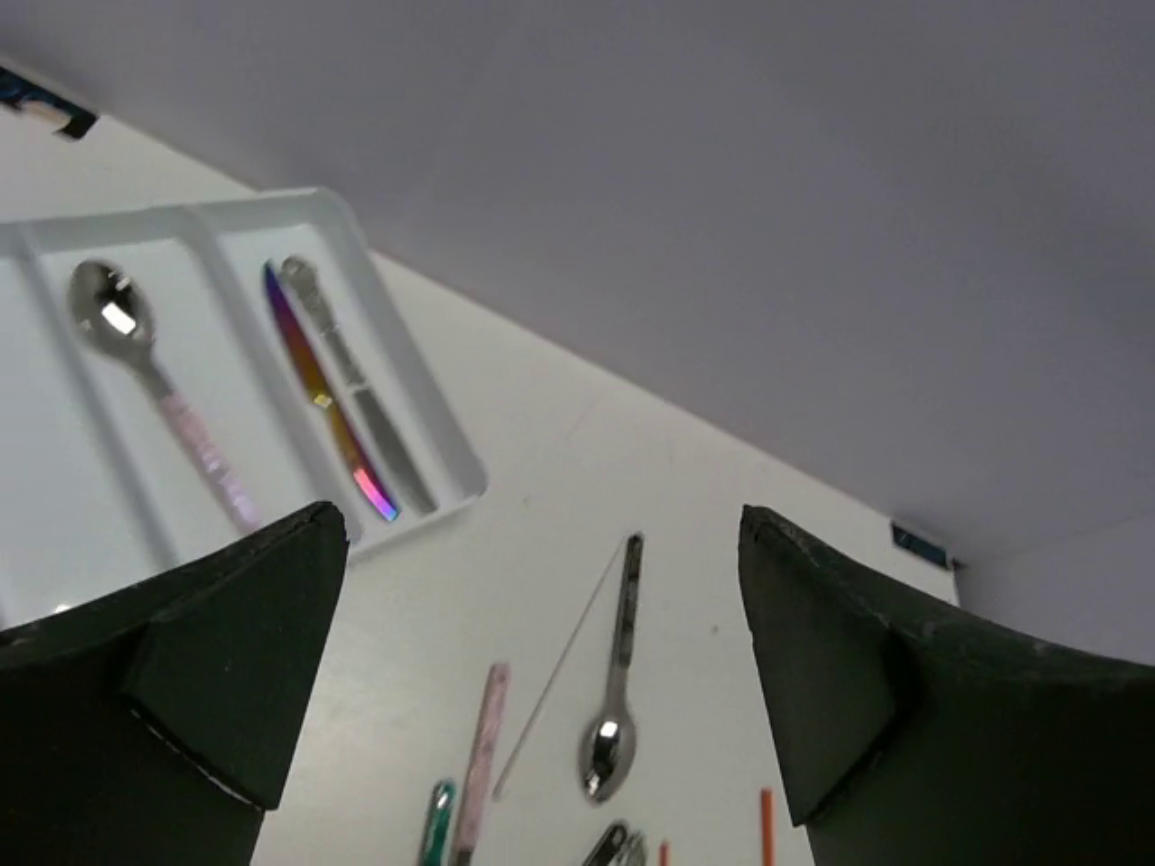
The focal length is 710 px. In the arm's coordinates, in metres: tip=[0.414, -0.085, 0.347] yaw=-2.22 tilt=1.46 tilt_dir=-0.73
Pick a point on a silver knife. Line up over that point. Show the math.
Silver knife: pixel (365, 412)
Where the gripper would land: (225, 732)
Error right in the image ~ 0.042 m
Error up in the image ~ 0.223 m
Image right, in the arm's axes = (cos(yaw), sin(yaw)) = (cos(-2.22), sin(-2.22)) = (-0.605, -0.797)
Image up, in the arm's axes = (-sin(yaw), cos(yaw)) = (0.797, -0.605)
Move = error right * image right + error up * image up = 0.042 * (-0.605, -0.797) + 0.223 * (0.797, -0.605) = (0.152, -0.168) m
Target = tip + move = (0.414, -0.085) + (0.152, -0.168) = (0.566, -0.253) m
Length of the move = sqrt(0.152**2 + (-0.168)**2) = 0.227 m
Already lined up (within 0.02 m)? 0.227 >= 0.02, so no
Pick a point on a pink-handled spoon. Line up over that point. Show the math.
Pink-handled spoon: pixel (165, 386)
Where the gripper would land: (225, 732)
Error right in the image ~ -0.085 m
Error up in the image ~ 0.197 m
Image right, in the arm's axes = (cos(yaw), sin(yaw)) = (cos(-2.22), sin(-2.22)) = (-0.605, -0.797)
Image up, in the arm's axes = (-sin(yaw), cos(yaw)) = (0.797, -0.605)
Move = error right * image right + error up * image up = -0.085 * (-0.605, -0.797) + 0.197 * (0.797, -0.605) = (0.208, -0.051) m
Target = tip + move = (0.414, -0.085) + (0.208, -0.051) = (0.622, -0.136) m
Length of the move = sqrt(0.208**2 + (-0.051)**2) = 0.214 m
Already lined up (within 0.02 m)? 0.214 >= 0.02, so no
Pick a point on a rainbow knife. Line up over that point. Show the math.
Rainbow knife: pixel (313, 367)
Where the gripper would land: (225, 732)
Error right in the image ~ -0.001 m
Error up in the image ~ 0.246 m
Image right, in the arm's axes = (cos(yaw), sin(yaw)) = (cos(-2.22), sin(-2.22)) = (-0.605, -0.797)
Image up, in the arm's axes = (-sin(yaw), cos(yaw)) = (0.797, -0.605)
Move = error right * image right + error up * image up = -0.001 * (-0.605, -0.797) + 0.246 * (0.797, -0.605) = (0.197, -0.148) m
Target = tip + move = (0.414, -0.085) + (0.197, -0.148) = (0.611, -0.233) m
Length of the move = sqrt(0.197**2 + (-0.148)**2) = 0.246 m
Already lined up (within 0.02 m)? 0.246 >= 0.02, so no
